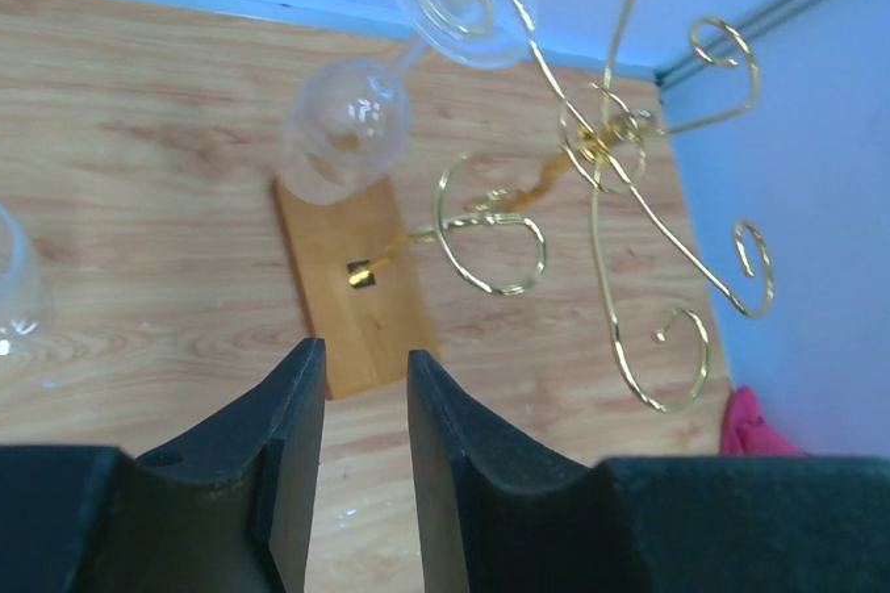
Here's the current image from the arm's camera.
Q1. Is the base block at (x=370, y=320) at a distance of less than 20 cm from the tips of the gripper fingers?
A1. No

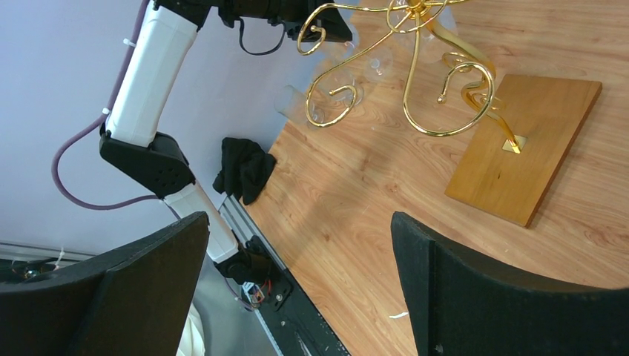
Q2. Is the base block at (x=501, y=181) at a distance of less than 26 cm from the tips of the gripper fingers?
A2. No

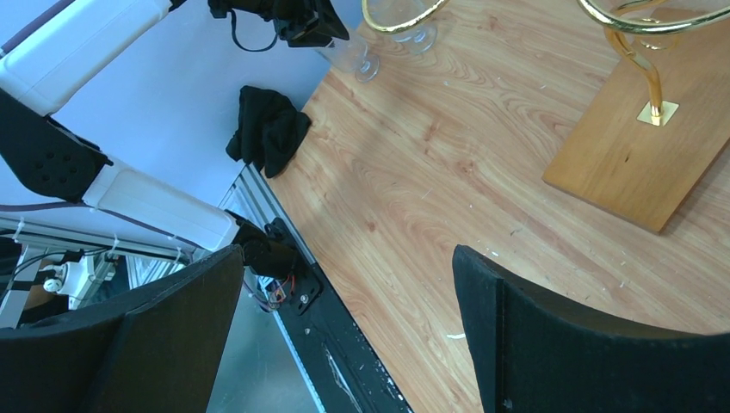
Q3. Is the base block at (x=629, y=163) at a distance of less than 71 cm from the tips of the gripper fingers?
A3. Yes

